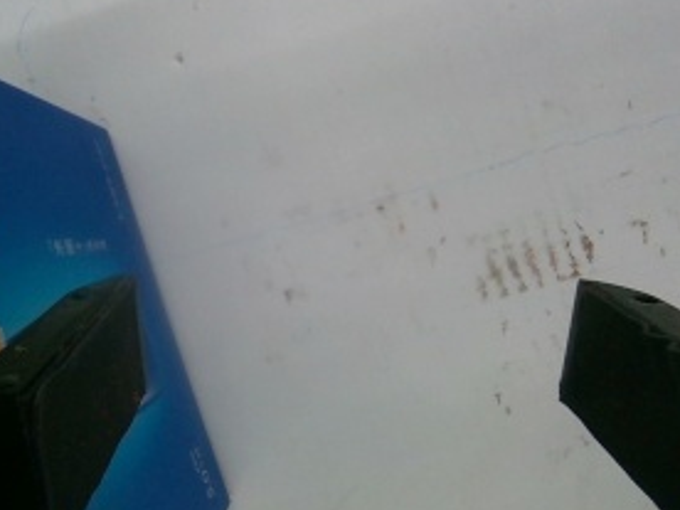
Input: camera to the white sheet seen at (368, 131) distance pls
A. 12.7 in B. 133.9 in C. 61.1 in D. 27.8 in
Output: A.
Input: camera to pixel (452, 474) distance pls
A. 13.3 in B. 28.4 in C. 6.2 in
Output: A.
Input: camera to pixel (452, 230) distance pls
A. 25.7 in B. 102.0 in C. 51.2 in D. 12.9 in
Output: D.
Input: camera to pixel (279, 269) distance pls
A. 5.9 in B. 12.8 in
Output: B.
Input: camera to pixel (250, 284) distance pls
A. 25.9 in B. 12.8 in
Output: B.
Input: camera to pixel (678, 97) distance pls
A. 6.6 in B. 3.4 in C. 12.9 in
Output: C.
